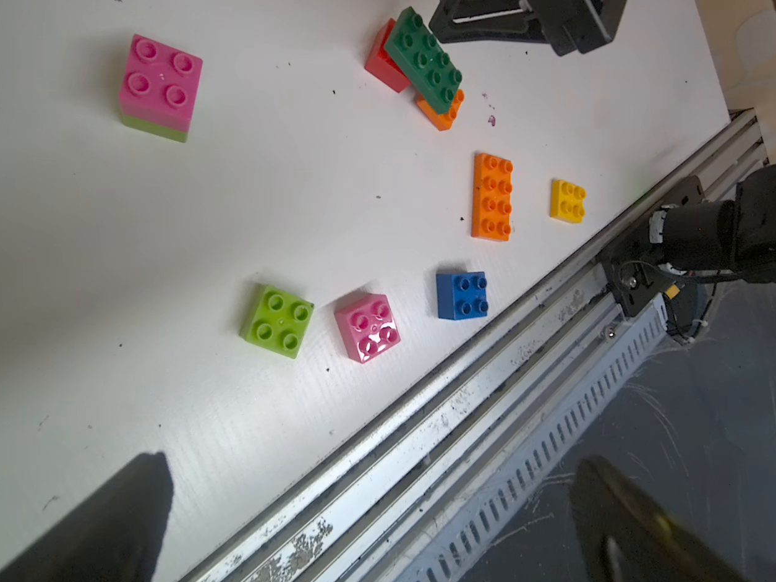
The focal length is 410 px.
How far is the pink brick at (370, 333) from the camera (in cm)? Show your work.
Actual size ≈ 3.5 cm
Opposite edges: (357, 302), (379, 354)
Size in pixels = √((379 - 357)² + (354 - 302)²) = 56 px
Distance = focal length × actual size / size in pixels = 410 × 3.5 / 56 = 25.6 cm
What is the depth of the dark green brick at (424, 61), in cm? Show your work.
Actual size ≈ 6.3 cm
Opposite edges: (395, 23), (453, 99)
Size in pixels = √((453 - 395)² + (99 - 23)²) = 96 px
Distance = focal length × actual size / size in pixels = 410 × 6.3 / 96 = 26.9 cm
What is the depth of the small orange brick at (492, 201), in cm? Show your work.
Actual size ≈ 6.2 cm
Opposite edges: (491, 239), (494, 157)
Size in pixels = √((494 - 491)² + (239 - 157)²) = 82 px
Distance = focal length × actual size / size in pixels = 410 × 6.2 / 82 = 31.0 cm
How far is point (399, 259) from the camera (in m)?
0.295
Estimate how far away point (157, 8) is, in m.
0.234
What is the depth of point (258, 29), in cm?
26.0
